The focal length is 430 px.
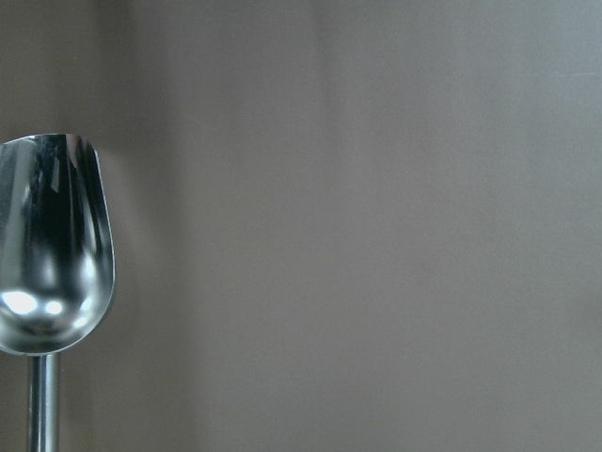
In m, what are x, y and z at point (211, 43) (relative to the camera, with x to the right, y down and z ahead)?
(-0.064, -0.128, 0.307)

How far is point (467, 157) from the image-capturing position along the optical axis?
32.7 cm

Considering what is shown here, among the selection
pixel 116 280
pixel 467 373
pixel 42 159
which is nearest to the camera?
pixel 42 159

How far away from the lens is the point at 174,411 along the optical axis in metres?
0.339

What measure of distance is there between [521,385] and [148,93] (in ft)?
1.203

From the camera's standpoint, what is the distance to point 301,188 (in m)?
0.323

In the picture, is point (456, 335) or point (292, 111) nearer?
point (292, 111)

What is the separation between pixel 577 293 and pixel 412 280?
0.440 ft

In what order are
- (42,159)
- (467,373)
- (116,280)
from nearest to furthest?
(42,159) < (116,280) < (467,373)

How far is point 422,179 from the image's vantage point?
0.327m

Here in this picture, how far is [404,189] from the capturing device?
0.327 meters

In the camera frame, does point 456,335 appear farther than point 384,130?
Yes

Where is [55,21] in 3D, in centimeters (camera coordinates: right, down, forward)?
(-17.0, -14.1, 30.0)

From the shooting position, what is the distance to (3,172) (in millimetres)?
289

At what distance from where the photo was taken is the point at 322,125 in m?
0.318

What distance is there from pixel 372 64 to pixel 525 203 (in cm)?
15.7

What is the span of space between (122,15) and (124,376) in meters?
0.264

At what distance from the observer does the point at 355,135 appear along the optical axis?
0.320 metres

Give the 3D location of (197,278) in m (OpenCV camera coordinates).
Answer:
(-0.079, 0.040, 0.327)

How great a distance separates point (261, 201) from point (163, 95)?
102 millimetres

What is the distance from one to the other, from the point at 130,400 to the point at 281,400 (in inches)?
4.60

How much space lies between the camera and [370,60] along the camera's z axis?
1.032ft

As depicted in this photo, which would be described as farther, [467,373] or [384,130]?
[467,373]
